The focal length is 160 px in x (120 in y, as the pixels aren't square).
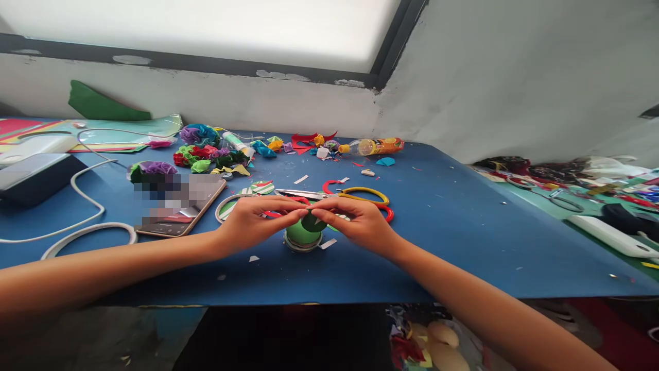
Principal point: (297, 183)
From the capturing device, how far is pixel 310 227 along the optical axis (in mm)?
218

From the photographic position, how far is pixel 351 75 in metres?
0.472

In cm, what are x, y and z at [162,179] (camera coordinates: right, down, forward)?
(-27.8, -1.2, 33.5)

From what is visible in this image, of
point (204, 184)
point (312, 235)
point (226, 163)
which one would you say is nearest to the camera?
point (312, 235)

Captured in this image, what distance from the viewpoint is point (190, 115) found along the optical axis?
0.571 metres

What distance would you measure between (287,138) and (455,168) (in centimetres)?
57.7

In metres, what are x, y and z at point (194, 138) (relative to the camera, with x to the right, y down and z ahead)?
(-0.244, -0.142, 0.386)

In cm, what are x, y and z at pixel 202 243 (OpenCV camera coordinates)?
(-9.9, 8.2, 16.8)

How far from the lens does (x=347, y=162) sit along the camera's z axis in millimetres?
462

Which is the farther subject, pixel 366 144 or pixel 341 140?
pixel 341 140

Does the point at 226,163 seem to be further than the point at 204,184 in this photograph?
Yes

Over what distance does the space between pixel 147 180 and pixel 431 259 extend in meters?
0.477

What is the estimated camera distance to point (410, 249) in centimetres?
18.0

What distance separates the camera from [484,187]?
424 millimetres

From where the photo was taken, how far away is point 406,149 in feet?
1.859

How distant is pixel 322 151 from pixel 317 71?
11.88 inches

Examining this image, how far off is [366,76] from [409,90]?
0.150 metres

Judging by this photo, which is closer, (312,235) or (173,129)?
(312,235)

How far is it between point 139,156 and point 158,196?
0.168 m

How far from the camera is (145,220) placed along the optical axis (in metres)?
0.252

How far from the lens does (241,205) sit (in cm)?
18.0

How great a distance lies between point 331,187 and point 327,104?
1.342 feet

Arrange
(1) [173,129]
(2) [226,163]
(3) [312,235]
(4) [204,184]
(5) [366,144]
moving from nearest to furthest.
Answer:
1. (3) [312,235]
2. (4) [204,184]
3. (2) [226,163]
4. (5) [366,144]
5. (1) [173,129]
